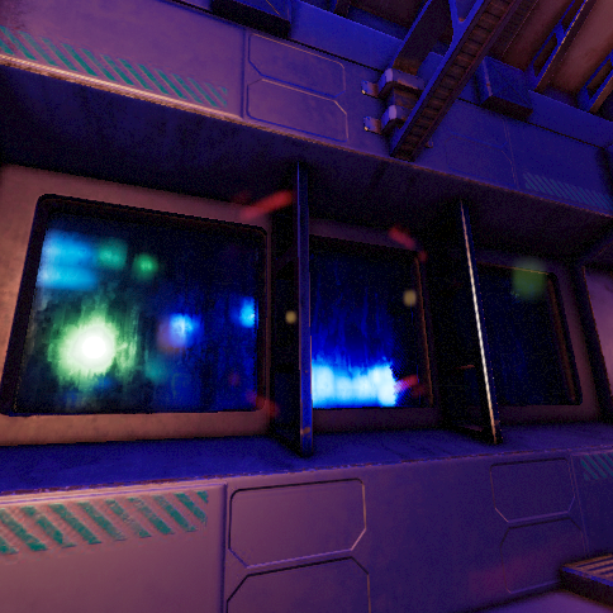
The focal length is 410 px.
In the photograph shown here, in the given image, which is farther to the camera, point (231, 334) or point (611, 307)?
point (611, 307)

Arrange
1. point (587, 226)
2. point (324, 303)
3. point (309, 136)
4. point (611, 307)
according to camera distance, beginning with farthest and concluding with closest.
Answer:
point (611, 307)
point (587, 226)
point (324, 303)
point (309, 136)

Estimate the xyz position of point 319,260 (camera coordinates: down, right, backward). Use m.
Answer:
(-0.33, 0.11, -2.86)

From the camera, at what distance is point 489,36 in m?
1.83

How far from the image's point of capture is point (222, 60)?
220cm

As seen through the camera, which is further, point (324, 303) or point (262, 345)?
point (324, 303)

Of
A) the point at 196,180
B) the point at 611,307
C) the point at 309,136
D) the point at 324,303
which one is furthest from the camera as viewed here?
the point at 611,307

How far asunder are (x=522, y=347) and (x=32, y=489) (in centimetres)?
328

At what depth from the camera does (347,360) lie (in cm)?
271

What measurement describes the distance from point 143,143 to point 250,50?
2.58 feet

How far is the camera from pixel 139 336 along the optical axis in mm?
2355

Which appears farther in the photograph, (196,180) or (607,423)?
(607,423)

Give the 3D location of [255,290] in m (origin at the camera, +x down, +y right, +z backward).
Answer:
(-0.10, -0.32, -2.65)

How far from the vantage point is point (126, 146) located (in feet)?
7.21

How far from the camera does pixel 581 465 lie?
220 cm

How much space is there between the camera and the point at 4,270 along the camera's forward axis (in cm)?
209

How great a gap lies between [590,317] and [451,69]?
8.08 ft

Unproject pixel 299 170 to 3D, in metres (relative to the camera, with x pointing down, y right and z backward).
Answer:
(-0.78, -0.03, -2.33)

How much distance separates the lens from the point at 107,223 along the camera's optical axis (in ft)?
8.14

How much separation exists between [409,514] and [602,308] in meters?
2.71

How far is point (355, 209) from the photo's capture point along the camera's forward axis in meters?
2.71

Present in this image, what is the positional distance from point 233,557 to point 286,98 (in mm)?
2224

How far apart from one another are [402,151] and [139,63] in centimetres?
144
